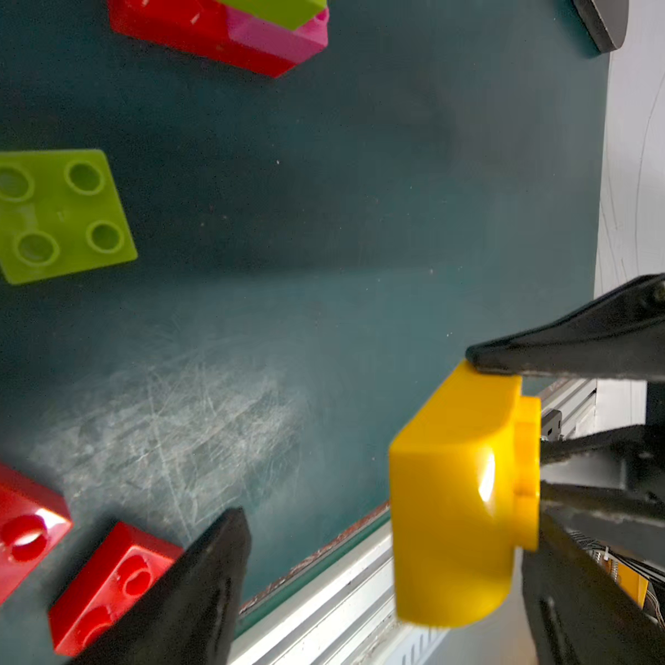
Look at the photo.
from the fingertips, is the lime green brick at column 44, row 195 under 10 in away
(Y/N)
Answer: Y
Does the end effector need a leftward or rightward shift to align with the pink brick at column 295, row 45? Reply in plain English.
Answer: For alignment with the pink brick at column 295, row 45, the direction of travel is left.
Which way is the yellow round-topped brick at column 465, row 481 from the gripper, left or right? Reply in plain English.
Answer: Relative to the gripper, the yellow round-topped brick at column 465, row 481 is on the right.
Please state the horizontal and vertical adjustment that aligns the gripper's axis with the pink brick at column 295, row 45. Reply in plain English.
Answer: The alignment correction needed for the pink brick at column 295, row 45 in the gripper's own frame is 3.6 cm left and 11.3 cm up.
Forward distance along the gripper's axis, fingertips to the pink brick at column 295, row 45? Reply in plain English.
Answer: Depth-wise, along the approach, the pink brick at column 295, row 45 lies in front of the fingers by 11.1 cm.
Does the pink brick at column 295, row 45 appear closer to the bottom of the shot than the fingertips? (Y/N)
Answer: N.
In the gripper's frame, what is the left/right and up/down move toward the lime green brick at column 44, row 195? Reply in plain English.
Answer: To line the gripper up with the lime green brick at column 44, row 195 in its own frame, it should move 9.5 cm left and 7.1 cm up.
